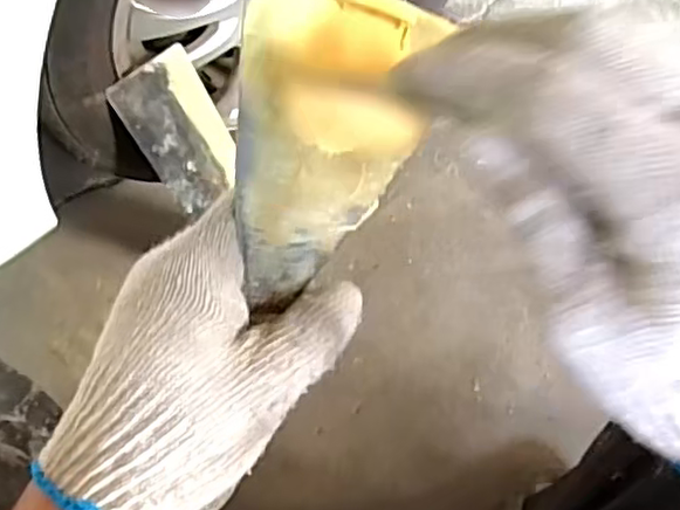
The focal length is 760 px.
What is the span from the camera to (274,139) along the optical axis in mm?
256

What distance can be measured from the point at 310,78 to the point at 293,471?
0.653 meters

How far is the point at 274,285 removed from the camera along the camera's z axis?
28.6cm

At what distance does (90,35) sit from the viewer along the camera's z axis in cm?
65.1

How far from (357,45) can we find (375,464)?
0.656m

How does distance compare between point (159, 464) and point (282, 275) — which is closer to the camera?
point (159, 464)

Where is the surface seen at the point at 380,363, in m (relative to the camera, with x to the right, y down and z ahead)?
(0.046, 0.126, 0.893)

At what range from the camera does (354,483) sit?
83.2 centimetres

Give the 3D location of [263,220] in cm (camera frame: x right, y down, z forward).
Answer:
(-2.8, -1.2, 26.9)

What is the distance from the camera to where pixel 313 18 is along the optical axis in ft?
0.795

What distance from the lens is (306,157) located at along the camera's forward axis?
0.268 metres

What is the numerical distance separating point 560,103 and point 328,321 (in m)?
0.131

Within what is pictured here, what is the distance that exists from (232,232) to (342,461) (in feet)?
2.054

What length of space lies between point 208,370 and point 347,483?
0.624 metres

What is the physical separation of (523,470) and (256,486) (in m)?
0.290

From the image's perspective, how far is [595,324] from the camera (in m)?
0.194

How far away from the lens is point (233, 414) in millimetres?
248

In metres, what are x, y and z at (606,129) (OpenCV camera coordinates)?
(0.060, -0.029, 0.173)

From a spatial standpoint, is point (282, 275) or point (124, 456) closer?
point (124, 456)

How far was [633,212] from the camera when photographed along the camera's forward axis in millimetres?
176
